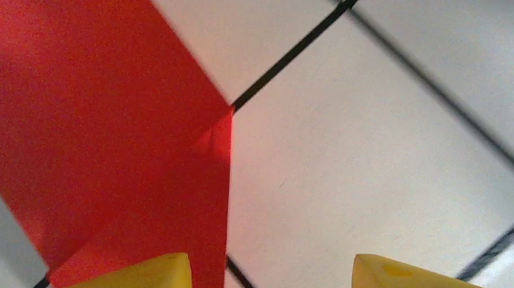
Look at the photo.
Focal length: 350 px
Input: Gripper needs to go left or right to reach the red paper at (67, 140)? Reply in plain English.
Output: Looks like left.
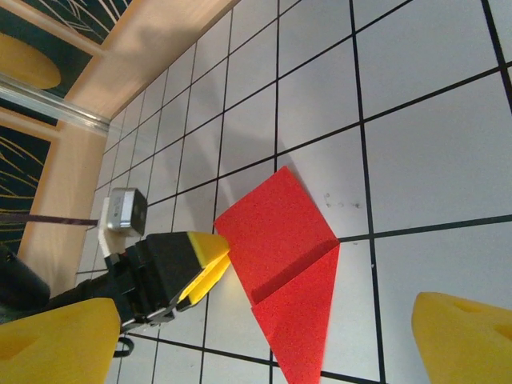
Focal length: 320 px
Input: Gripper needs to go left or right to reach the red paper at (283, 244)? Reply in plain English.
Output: Looks like right.
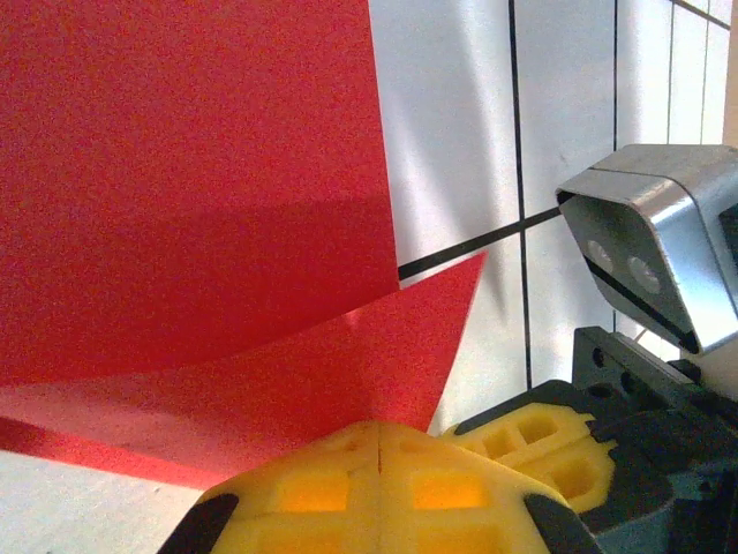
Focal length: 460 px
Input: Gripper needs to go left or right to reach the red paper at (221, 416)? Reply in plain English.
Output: Looks like left.
